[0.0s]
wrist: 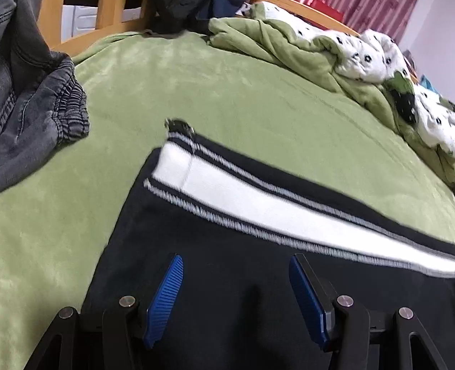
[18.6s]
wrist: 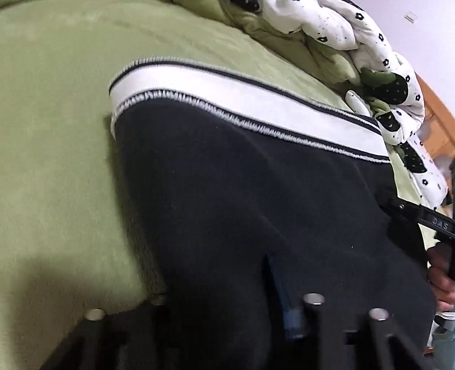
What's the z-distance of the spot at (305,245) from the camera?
About 14.5 cm from the camera.
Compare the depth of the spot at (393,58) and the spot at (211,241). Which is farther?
the spot at (393,58)
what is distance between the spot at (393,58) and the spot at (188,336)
Around 79.7 cm, point to point.
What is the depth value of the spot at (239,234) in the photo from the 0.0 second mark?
16.4 cm from the camera.
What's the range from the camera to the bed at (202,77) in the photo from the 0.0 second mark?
About 39.0 cm.
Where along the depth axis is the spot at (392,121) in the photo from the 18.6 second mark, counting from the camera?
It's 54.3 cm away.
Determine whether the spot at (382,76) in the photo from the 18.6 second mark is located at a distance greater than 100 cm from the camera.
no
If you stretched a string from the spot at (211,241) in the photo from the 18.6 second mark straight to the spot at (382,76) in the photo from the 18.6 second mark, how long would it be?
About 71.6 cm apart.
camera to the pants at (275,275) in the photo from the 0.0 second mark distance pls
Around 15.1 cm.
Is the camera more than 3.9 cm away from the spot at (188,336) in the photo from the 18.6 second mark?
yes
